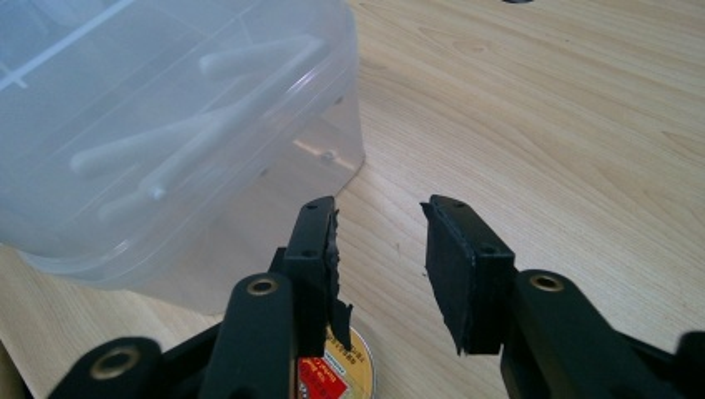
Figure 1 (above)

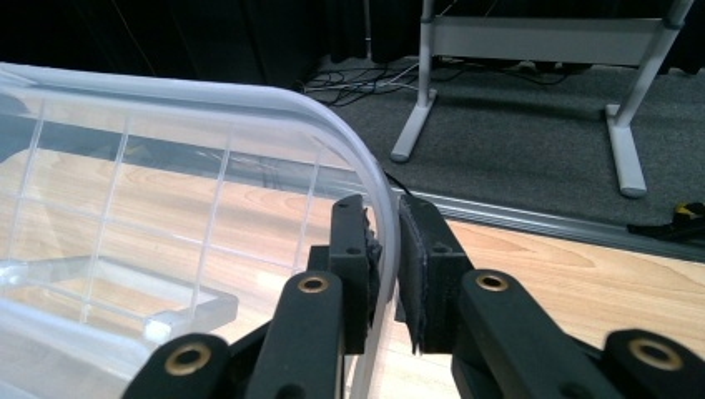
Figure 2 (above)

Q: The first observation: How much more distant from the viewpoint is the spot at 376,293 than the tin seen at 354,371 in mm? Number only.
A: 42
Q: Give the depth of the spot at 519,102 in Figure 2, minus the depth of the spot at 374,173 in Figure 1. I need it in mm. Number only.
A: 1299
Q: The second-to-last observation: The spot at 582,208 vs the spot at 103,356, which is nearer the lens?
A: spot at 103,356
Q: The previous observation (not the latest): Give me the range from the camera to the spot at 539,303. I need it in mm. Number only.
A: 63
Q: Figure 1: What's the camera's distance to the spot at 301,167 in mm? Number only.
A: 212
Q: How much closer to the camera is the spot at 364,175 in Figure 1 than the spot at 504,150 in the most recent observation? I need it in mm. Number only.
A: 1095
